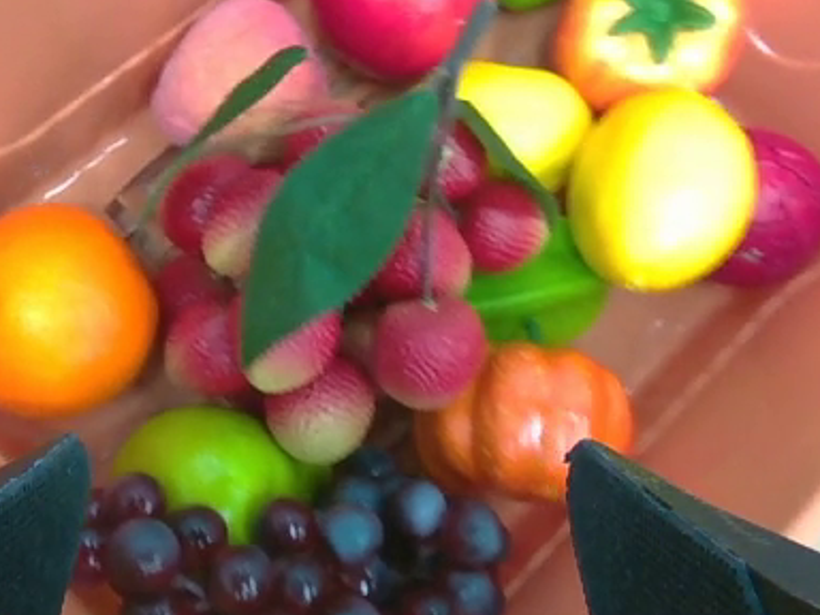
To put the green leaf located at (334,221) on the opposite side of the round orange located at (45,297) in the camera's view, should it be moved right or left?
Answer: left
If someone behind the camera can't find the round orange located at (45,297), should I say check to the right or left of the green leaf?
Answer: left
